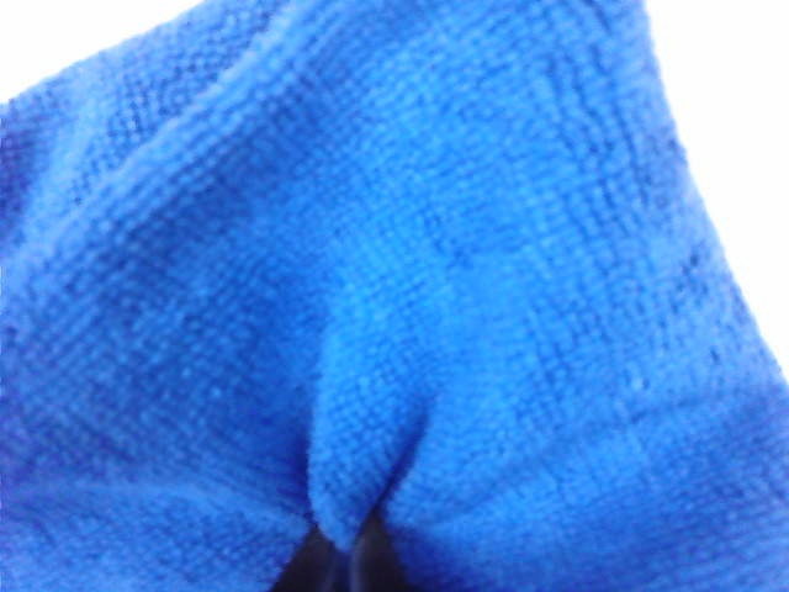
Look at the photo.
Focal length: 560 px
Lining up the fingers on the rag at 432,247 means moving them 1 cm right and 5 cm up.
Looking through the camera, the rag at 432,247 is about 8 cm away.
